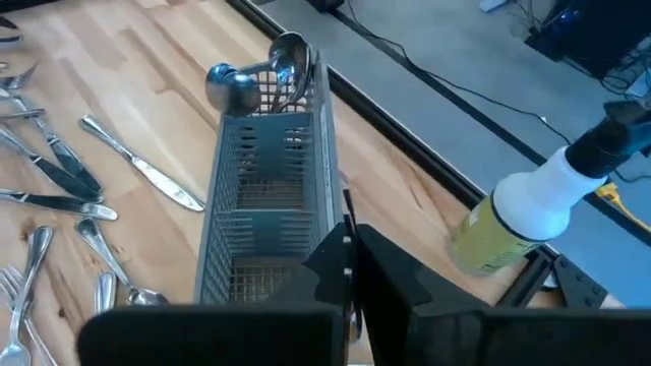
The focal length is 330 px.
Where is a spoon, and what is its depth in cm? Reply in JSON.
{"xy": [234, 95], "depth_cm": 29.2}
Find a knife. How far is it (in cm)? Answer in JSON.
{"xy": [161, 181], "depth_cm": 41.2}
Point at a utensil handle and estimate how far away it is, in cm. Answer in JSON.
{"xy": [89, 122], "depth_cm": 44.9}
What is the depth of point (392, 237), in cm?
40.6
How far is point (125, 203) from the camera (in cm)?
39.3
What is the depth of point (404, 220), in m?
0.422
